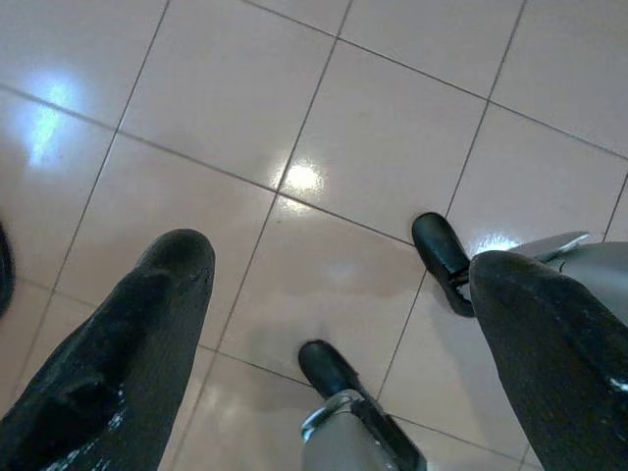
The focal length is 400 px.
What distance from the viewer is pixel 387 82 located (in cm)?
64.9

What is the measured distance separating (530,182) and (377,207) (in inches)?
10.27

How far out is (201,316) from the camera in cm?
9.6

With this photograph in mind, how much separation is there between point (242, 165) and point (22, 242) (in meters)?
0.384

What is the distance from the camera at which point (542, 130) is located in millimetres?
659

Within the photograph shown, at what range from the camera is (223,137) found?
25.72 inches

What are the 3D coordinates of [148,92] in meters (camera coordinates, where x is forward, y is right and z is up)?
(0.645, -0.272, 0.231)

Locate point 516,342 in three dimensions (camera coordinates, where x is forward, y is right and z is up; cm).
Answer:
(8.0, 4.1, -2.2)

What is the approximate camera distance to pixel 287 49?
644 millimetres

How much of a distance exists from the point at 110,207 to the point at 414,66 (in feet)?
1.811

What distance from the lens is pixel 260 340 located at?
0.669 m

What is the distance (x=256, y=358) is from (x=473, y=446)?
0.405 metres

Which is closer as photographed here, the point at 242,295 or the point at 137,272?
the point at 137,272

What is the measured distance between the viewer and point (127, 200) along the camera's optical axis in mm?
654

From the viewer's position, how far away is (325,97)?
0.648 m

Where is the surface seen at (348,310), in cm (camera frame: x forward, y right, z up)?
(66.2, 5.5, -12.7)

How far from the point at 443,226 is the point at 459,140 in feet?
0.481

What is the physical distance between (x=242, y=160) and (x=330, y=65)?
8.30 inches

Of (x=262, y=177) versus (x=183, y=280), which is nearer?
(x=183, y=280)

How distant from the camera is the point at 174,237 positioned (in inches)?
3.74

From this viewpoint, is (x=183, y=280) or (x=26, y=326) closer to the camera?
(x=183, y=280)
